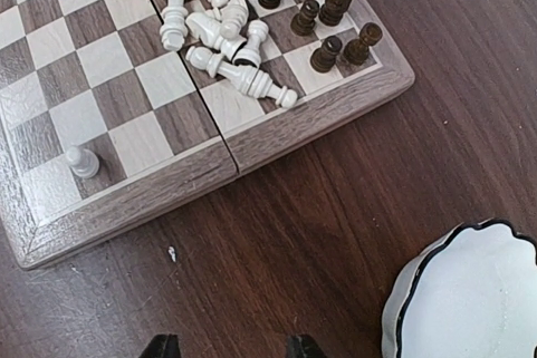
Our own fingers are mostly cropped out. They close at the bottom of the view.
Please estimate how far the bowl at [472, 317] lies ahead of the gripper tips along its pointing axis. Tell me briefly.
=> About 89 mm, forward only.
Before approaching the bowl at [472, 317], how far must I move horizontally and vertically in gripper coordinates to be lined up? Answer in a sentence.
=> It's 177 mm right and 110 mm down.
